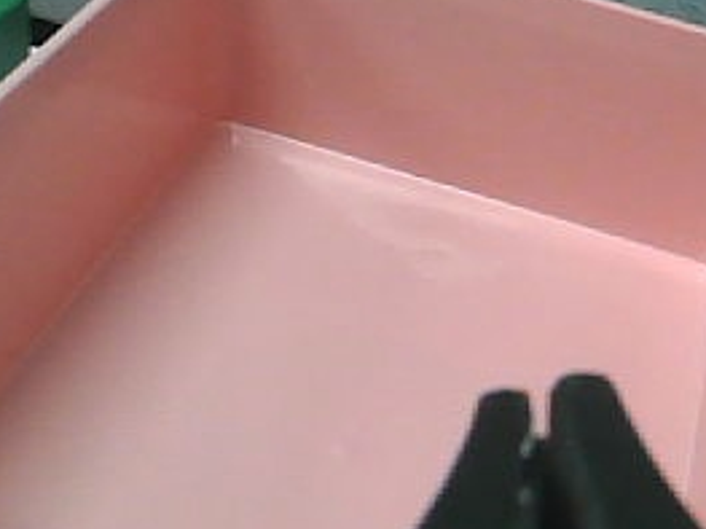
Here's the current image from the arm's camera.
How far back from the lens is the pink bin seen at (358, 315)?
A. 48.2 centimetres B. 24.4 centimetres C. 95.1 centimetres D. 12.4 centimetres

A

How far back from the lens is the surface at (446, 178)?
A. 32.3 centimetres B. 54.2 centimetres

B

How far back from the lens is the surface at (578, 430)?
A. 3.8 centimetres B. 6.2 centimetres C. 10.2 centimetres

C

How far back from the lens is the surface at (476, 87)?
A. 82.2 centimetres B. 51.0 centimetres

B

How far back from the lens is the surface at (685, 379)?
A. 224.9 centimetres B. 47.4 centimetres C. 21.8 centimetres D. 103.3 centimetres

B

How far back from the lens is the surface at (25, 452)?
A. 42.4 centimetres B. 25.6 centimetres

A

